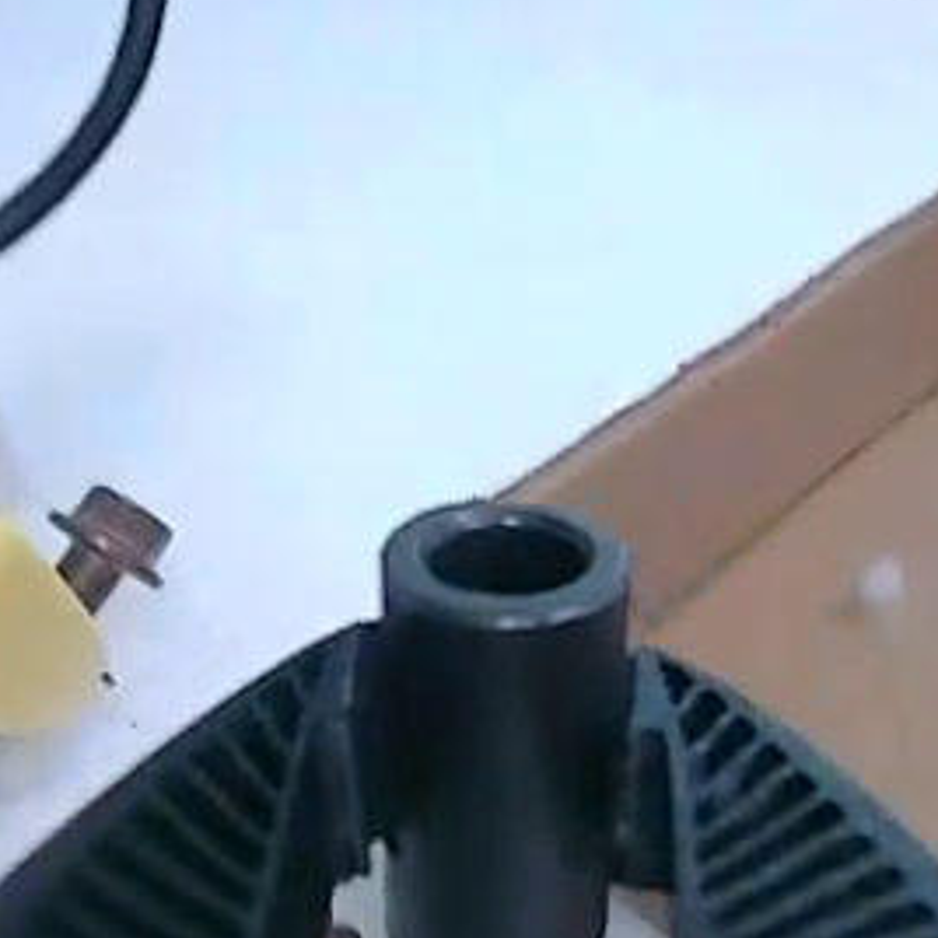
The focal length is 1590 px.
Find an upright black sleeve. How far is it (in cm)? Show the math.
Location: (502, 796)
Opposite edges: (349, 739), (625, 759)
Span in the image = sqrt((625 - 349)**2 + (759 - 739)**2) = 277 px
Real span ~ 2.1 cm
Distance = focal length * real span / span in the image = 1590 * 2.1 / 277 = 12.1 cm
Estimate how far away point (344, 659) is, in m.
0.121
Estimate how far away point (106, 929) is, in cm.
9.3
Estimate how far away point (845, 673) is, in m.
0.245
